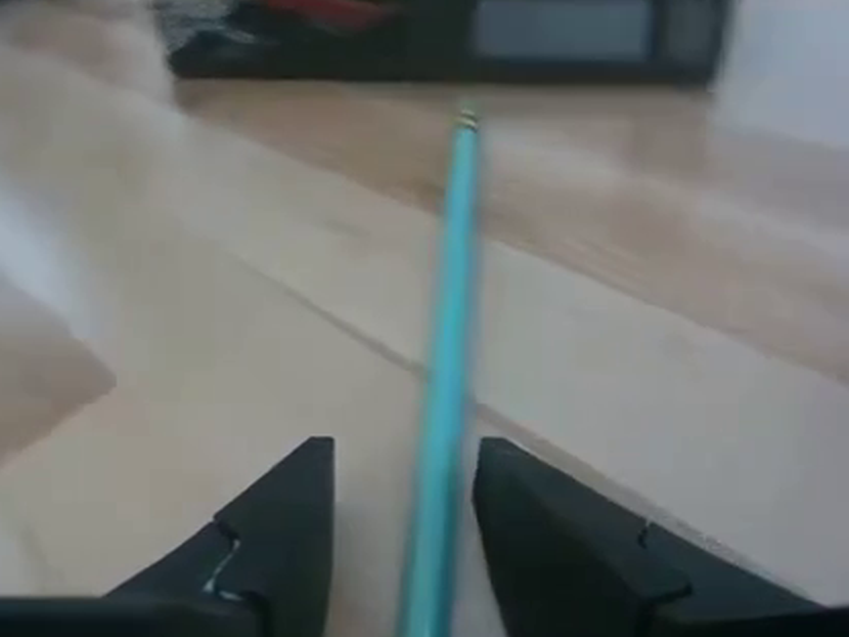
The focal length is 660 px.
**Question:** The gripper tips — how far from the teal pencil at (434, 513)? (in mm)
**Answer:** The teal pencil at (434, 513) is located 9 mm from the end effector's fingertips.

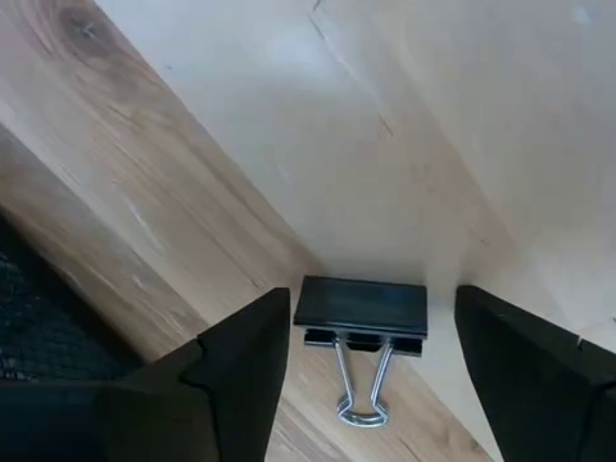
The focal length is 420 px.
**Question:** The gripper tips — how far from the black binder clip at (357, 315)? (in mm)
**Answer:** The black binder clip at (357, 315) is located 16 mm from the end effector's fingertips.

